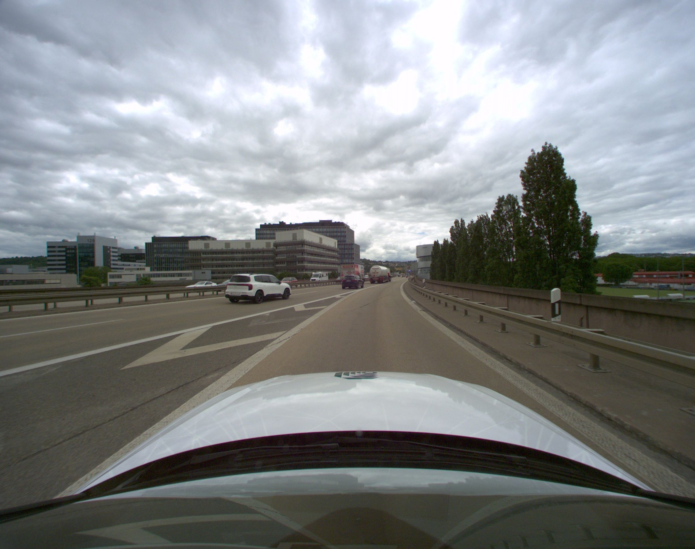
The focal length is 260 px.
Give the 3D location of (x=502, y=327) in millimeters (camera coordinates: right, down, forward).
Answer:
(4092, 1454, 7064)

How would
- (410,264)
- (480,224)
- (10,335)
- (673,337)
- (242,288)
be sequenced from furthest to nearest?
(410,264) > (480,224) > (242,288) > (10,335) > (673,337)

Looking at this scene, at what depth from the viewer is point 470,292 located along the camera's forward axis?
1143cm

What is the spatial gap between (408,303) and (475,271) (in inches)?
1463

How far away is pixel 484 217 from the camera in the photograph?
45.4 m

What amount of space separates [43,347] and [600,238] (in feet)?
117

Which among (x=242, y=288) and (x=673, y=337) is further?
(x=242, y=288)

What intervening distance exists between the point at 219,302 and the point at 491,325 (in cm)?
1289

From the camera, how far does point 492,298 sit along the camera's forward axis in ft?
30.7

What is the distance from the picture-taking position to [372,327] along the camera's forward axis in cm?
773

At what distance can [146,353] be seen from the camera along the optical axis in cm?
517

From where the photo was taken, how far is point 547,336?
176 inches

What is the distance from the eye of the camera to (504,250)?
3491 centimetres

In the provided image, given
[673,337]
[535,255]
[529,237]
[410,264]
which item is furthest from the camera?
[410,264]

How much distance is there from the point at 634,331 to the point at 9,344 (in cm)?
1258

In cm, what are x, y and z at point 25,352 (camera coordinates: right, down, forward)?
(-661, 159, 526)

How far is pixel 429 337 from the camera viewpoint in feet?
21.5

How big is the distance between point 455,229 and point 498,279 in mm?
41546

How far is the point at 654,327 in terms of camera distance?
13.3 feet

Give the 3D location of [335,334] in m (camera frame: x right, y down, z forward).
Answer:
(-0.46, 1.61, 6.85)

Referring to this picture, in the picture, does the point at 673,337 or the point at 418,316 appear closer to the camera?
the point at 673,337

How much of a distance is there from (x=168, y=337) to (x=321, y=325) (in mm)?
3965

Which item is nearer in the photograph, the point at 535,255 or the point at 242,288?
the point at 242,288
